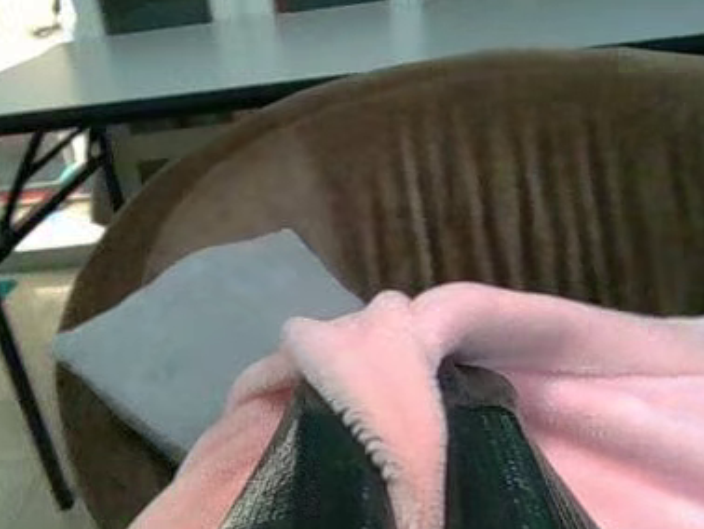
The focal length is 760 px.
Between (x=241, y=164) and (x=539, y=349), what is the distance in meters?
0.70

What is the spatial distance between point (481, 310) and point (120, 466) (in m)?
0.58

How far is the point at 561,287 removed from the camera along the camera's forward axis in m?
0.79

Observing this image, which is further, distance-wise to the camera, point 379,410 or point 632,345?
point 632,345

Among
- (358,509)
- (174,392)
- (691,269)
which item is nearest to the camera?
(358,509)

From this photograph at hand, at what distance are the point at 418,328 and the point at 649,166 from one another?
2.470ft

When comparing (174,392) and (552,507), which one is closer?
(552,507)

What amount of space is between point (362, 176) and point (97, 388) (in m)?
0.37

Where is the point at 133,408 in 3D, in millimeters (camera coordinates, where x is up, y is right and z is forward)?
(-105, -159, 543)

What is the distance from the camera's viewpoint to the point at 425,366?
0.08m

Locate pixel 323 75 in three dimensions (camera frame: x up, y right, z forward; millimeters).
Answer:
(230, -36, 944)

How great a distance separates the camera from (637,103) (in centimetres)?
79.4

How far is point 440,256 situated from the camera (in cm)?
80.2

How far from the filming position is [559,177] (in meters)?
0.80

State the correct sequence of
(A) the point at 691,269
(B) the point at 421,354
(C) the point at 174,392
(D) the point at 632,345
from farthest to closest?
(A) the point at 691,269, (C) the point at 174,392, (D) the point at 632,345, (B) the point at 421,354

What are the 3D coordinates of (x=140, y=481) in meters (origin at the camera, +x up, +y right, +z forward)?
(-0.182, -0.177, 0.621)

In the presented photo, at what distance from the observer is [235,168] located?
77.4 cm

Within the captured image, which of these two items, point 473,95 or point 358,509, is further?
point 473,95

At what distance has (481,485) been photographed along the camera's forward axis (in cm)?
6.4

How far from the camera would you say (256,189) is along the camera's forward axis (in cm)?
76.8

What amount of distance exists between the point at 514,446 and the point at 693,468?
0.155ft

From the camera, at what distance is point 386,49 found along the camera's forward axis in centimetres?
104.3

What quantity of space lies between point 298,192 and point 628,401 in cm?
69.2
